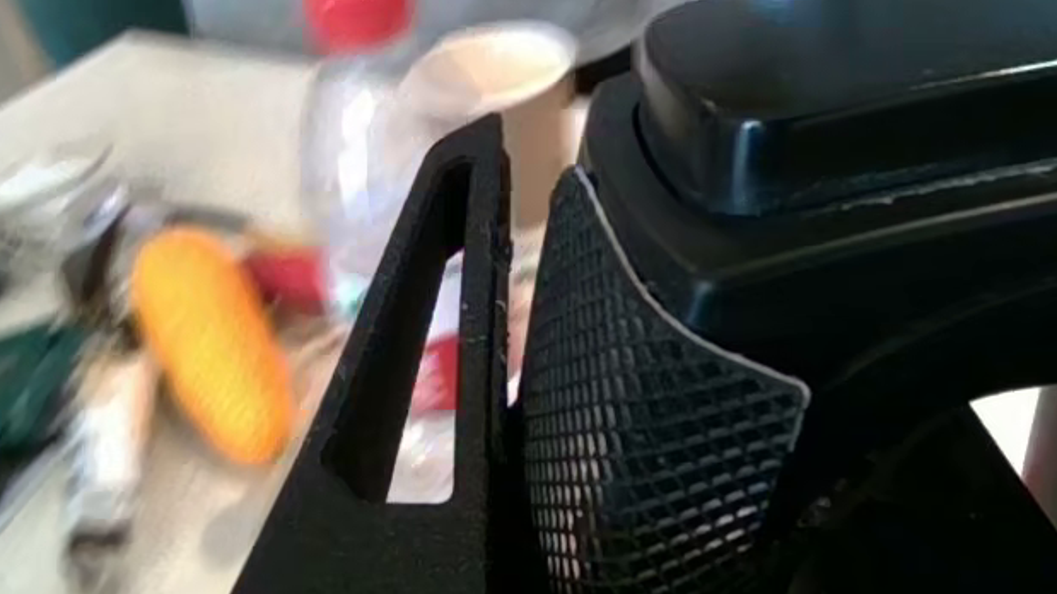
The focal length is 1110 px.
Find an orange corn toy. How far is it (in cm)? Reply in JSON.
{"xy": [198, 304], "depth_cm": 48.8}
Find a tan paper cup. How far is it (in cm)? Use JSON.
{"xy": [494, 70], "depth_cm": 54.2}
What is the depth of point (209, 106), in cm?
76.7
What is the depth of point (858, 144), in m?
0.069
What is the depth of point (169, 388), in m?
0.506
